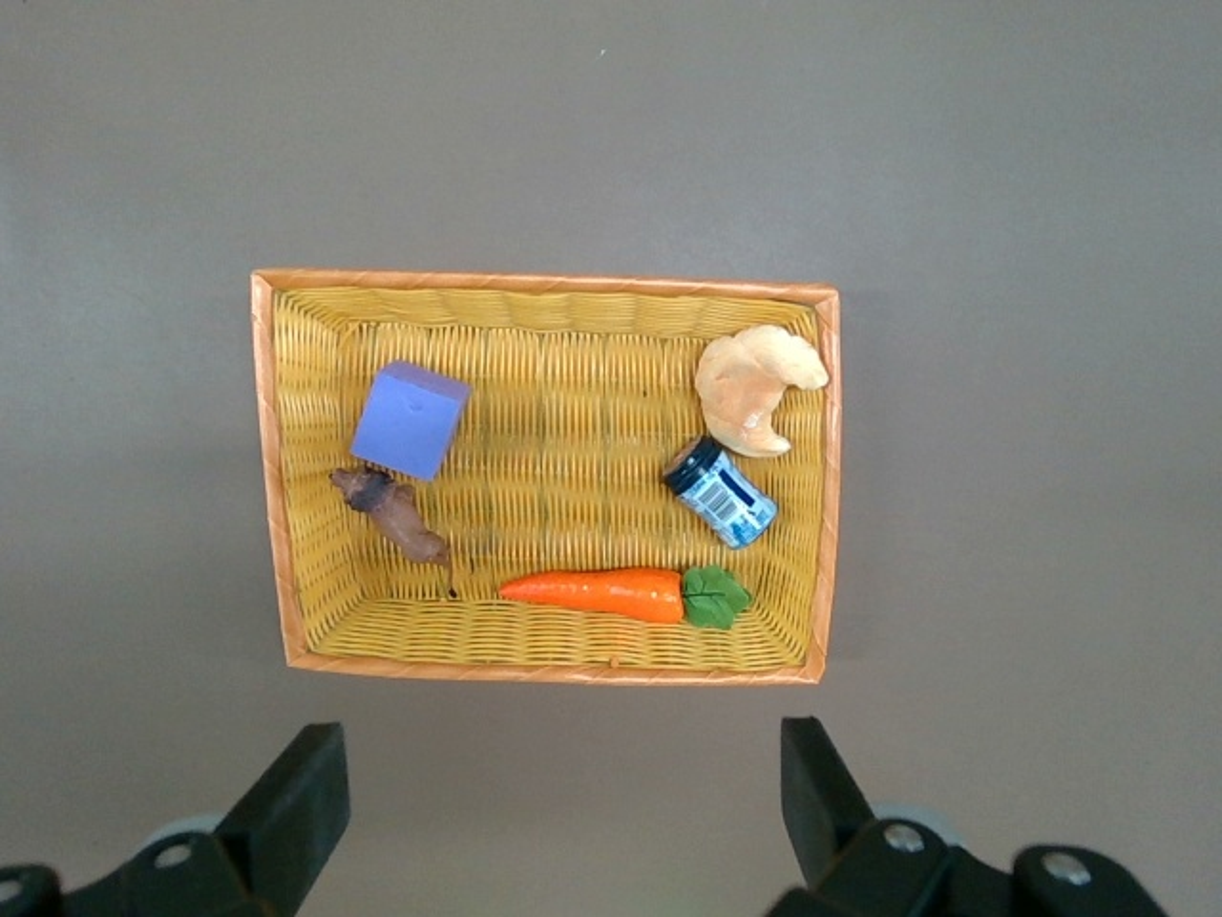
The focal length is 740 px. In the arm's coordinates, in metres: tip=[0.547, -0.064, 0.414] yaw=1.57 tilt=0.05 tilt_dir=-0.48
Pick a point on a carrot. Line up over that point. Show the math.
Carrot: at (646, 593)
Going straight down, the gripper lands at: (608, 452)
Gap right in the picture: about 0.027 m
Gap up in the picture: about -0.104 m
Picture right, in the arm's axes = (cos(yaw), sin(yaw)) = (cos(1.57), sin(1.57)) = (0.001, 1.000)
Picture up, in the arm's axes = (-sin(yaw), cos(yaw)) = (-1.000, 0.001)
Move = gap right * picture right + gap up * picture up = 0.027 * (0.001, 1.000) + (-0.104) * (-1.000, 0.001) = (0.104, 0.027) m
New position = tip + move = (0.547, -0.064) + (0.104, 0.027) = (0.651, -0.037) m
Length of the move = sqrt(0.104^2 + 0.027^2) = 0.107 m
Lined up before the move (within 0.02 m)? 0.107 >= 0.02, so no
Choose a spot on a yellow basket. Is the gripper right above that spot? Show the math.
Yellow basket: at (579, 363)
Going straight down, the gripper lands at: (608, 452)
Gap right in the picture: about -0.022 m
Gap up in the picture: about 0.068 m
Picture right, in the arm's axes = (cos(yaw), sin(yaw)) = (cos(1.57), sin(1.57)) = (0.001, 1.000)
Picture up, in the arm's axes = (-sin(yaw), cos(yaw)) = (-1.000, 0.001)
Move = gap right * picture right + gap up * picture up = -0.022 * (0.001, 1.000) + 0.068 * (-1.000, 0.001) = (-0.068, -0.022) m
New position = tip + move = (0.547, -0.064) + (-0.068, -0.022) = (0.479, -0.086) m
Length of the move = sqrt((-0.068)^2 + (-0.022)^2) = 0.071 m
Lined up (within 0.02 m)? 0.071 >= 0.02, so no
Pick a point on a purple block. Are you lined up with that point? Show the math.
Purple block: at (413, 405)
Going straight down, the gripper lands at: (608, 452)
Gap right in the picture: about -0.131 m
Gap up in the picture: about 0.043 m
Picture right, in the arm's axes = (cos(yaw), sin(yaw)) = (cos(1.57), sin(1.57)) = (0.001, 1.000)
Picture up, in the arm's axes = (-sin(yaw), cos(yaw)) = (-1.000, 0.001)
Move = gap right * picture right + gap up * picture up = -0.131 * (0.001, 1.000) + 0.043 * (-1.000, 0.001) = (-0.043, -0.131) m
New position = tip + move = (0.547, -0.064) + (-0.043, -0.131) = (0.504, -0.195) m
Length of the move = sqrt((-0.043)^2 + (-0.131)^2) = 0.138 m
Lined up (within 0.02 m)? 0.138 >= 0.02, so no
